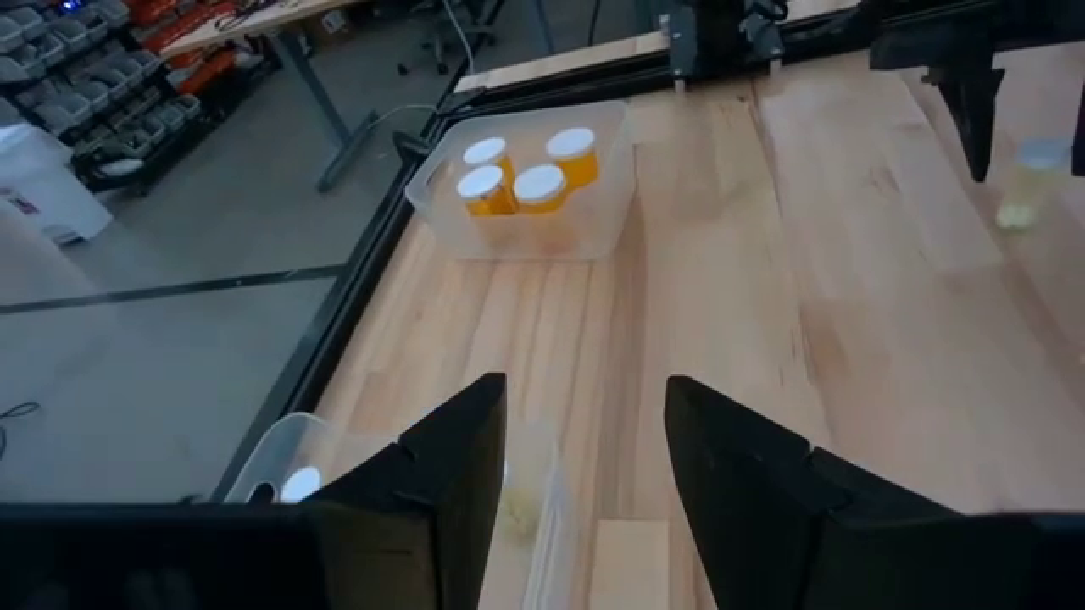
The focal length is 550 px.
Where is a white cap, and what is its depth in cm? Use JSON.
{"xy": [573, 141], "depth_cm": 50.1}
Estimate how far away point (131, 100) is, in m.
3.552
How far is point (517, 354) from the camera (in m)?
0.440
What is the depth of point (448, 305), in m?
0.505
